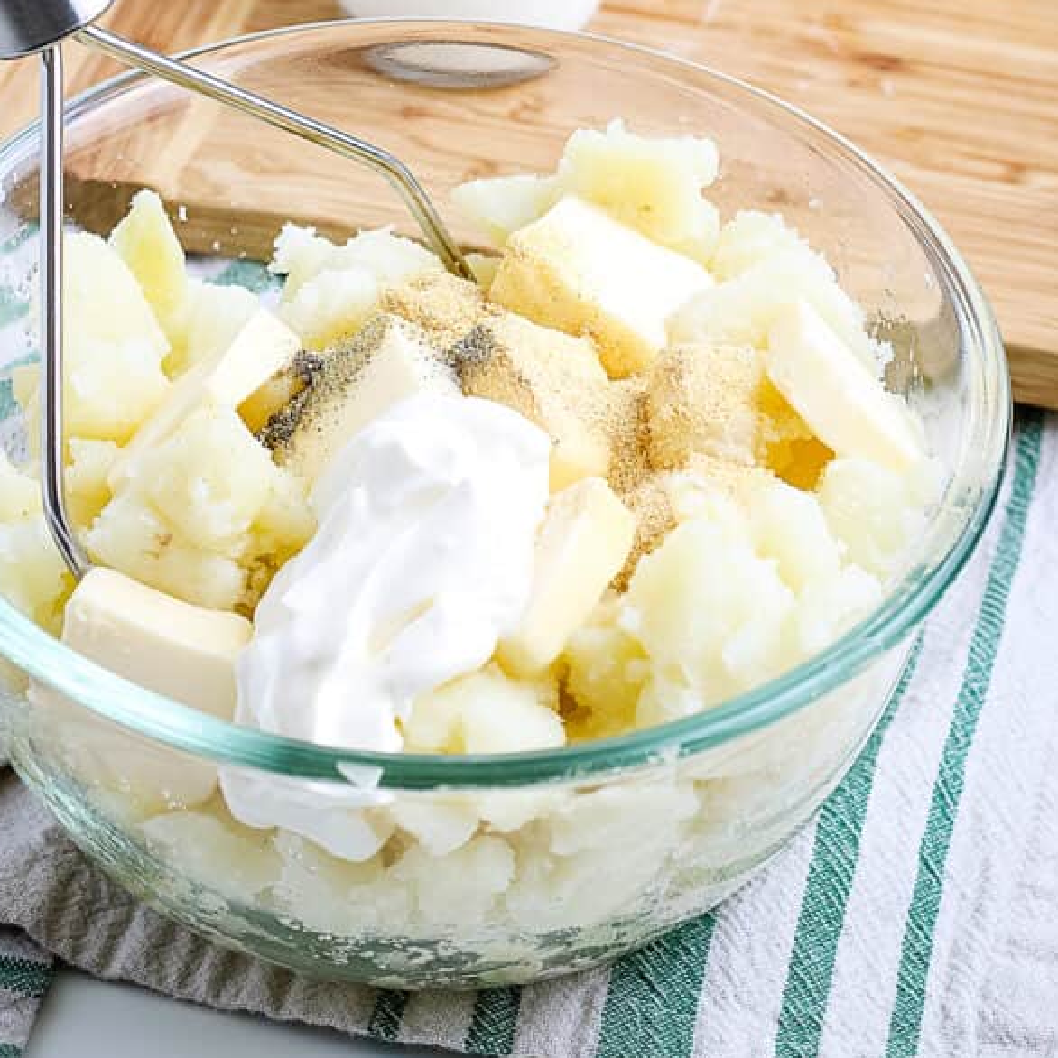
Measured along its longest side, the dollop of sour cream is about 3.5 inches.
